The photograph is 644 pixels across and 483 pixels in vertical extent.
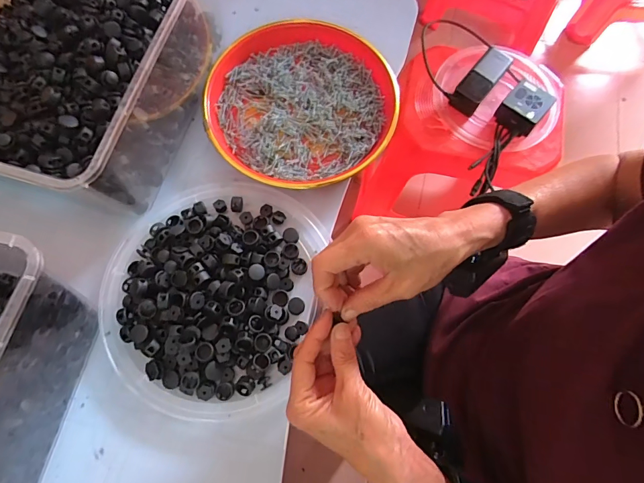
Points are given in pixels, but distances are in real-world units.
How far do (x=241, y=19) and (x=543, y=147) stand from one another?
1.894 feet

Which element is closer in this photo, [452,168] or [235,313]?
[235,313]

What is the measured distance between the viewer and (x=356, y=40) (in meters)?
0.472

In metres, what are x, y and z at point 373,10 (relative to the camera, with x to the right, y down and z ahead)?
(0.069, -0.311, 0.521)

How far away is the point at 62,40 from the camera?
41.4 cm

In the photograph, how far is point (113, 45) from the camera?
401mm

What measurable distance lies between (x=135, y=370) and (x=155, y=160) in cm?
21.2

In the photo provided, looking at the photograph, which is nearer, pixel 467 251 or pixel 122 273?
pixel 467 251

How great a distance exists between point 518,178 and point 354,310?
0.582m

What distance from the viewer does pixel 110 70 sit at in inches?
15.60

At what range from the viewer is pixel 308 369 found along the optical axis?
11.68 inches

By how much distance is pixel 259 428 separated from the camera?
35.7cm

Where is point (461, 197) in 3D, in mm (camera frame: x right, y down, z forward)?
(434, -137, 1208)

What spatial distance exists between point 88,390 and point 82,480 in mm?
76

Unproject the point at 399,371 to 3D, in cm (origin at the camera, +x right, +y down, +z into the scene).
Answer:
(10.1, 16.9, 50.4)

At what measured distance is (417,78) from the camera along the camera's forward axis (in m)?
0.783

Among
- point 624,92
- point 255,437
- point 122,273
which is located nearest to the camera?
point 255,437

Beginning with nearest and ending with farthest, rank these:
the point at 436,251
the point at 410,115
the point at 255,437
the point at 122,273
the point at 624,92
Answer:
the point at 436,251
the point at 255,437
the point at 122,273
the point at 410,115
the point at 624,92

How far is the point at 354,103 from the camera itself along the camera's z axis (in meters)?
0.465

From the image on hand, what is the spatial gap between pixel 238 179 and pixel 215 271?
0.111 meters

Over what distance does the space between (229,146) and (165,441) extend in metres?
0.310

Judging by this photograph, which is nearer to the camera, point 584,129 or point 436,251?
point 436,251

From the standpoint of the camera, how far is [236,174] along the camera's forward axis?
0.436 m
